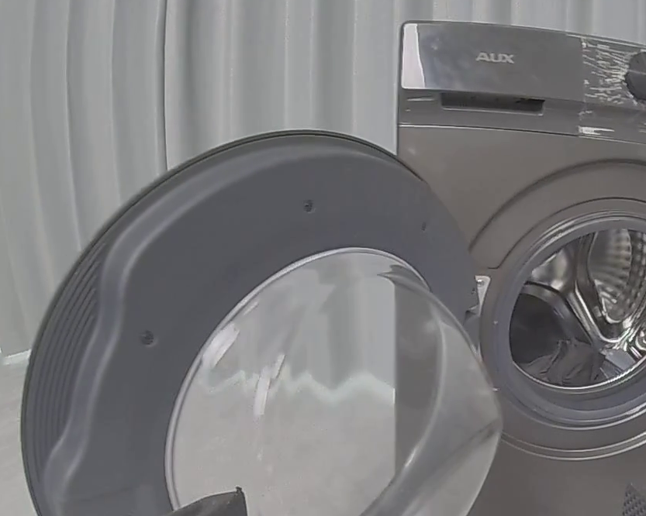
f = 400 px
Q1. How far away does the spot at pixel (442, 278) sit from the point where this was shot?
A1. Depth: 0.39 metres.

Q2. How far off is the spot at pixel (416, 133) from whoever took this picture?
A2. Somewhere near 0.46 metres.

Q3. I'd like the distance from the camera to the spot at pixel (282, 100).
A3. 1.01 metres from the camera.

